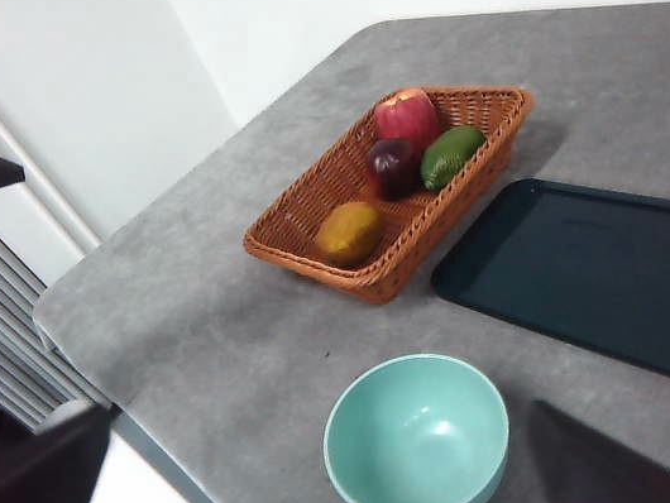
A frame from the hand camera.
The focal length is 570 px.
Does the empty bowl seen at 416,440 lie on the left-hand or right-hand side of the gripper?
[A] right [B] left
A
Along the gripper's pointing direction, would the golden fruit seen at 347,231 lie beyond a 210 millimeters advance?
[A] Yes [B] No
A
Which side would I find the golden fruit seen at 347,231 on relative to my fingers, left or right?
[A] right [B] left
A
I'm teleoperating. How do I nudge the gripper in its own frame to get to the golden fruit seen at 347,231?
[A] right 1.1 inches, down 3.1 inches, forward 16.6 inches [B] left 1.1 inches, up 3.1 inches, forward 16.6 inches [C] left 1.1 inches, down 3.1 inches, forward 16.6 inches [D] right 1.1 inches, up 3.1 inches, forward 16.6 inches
A
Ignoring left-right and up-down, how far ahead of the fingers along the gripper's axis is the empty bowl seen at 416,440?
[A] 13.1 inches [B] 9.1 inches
B
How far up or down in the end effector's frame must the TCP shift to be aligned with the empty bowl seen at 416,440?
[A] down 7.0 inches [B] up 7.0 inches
A
